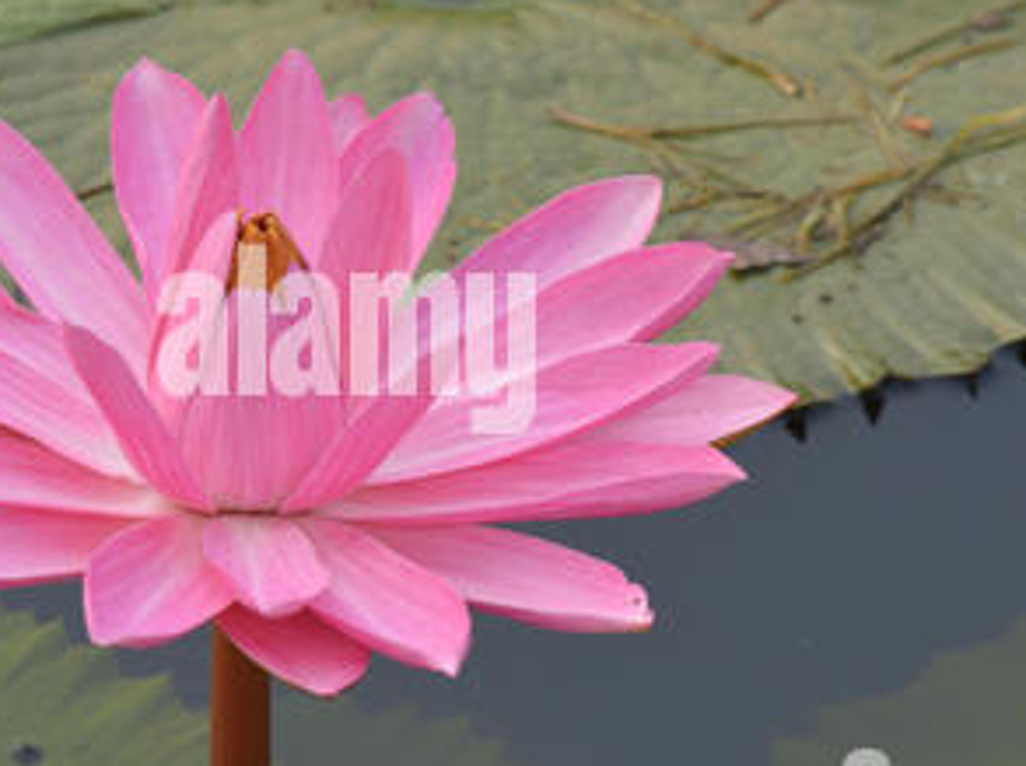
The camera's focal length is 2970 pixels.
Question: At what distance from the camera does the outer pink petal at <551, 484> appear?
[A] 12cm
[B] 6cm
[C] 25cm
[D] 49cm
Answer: [D]

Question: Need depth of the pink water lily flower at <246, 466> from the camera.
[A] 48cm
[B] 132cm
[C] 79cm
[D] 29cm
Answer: [A]

